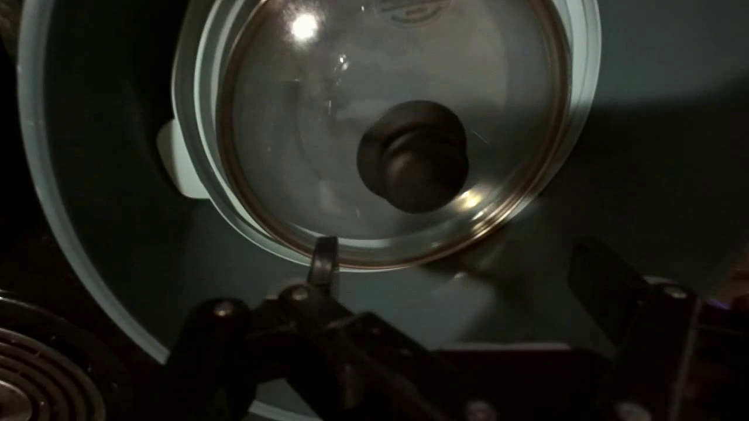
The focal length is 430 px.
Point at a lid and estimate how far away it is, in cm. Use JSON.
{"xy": [404, 182], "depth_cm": 18.8}
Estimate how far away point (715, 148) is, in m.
0.19
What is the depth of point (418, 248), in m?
0.29
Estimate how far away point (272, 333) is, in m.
0.11
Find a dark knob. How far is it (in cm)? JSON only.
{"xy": [412, 159], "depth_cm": 18.4}
